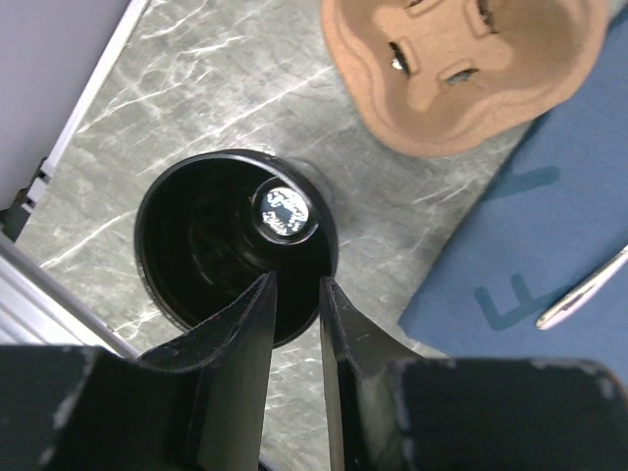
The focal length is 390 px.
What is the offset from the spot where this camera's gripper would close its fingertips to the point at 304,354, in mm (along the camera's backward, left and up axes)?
(-151, 0, -74)

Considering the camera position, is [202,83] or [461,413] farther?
[202,83]

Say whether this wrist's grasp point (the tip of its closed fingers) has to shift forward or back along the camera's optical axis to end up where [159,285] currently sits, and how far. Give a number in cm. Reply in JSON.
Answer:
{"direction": "forward", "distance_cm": 2.5}

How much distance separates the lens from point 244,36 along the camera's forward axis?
0.239m

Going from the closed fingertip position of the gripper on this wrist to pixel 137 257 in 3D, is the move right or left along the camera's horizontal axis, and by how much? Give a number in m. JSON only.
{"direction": "left", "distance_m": 0.071}

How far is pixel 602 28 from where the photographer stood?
0.498 feet

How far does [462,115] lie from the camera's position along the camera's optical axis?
0.172 metres

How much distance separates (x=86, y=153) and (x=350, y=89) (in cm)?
21.5

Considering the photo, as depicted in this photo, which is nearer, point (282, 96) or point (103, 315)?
point (282, 96)

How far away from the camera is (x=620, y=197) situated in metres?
0.222

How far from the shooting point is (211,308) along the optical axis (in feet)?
0.622

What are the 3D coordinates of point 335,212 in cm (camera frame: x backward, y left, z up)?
(-26.2, -1.5, 1.7)

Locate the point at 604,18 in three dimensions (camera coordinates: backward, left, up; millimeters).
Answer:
(-151, -115, 87)

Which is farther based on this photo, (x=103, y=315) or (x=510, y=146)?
(x=103, y=315)

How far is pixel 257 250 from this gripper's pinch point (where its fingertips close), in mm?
86

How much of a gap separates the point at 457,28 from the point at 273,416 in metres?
0.309

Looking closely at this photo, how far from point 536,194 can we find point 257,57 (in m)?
0.191

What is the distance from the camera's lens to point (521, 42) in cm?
18.4

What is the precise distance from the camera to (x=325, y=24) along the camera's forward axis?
17.1 cm

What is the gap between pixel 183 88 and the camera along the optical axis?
256 mm

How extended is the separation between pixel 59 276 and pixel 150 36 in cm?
21.0

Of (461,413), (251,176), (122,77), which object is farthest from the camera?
(122,77)

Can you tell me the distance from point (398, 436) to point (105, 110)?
0.302 metres

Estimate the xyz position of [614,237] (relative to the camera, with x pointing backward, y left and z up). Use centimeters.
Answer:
(-22.9, -18.2, 0.0)

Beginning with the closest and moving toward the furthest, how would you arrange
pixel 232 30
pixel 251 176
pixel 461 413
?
pixel 461 413, pixel 251 176, pixel 232 30

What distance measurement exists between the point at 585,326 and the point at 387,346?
9.37 inches

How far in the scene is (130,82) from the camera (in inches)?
10.29
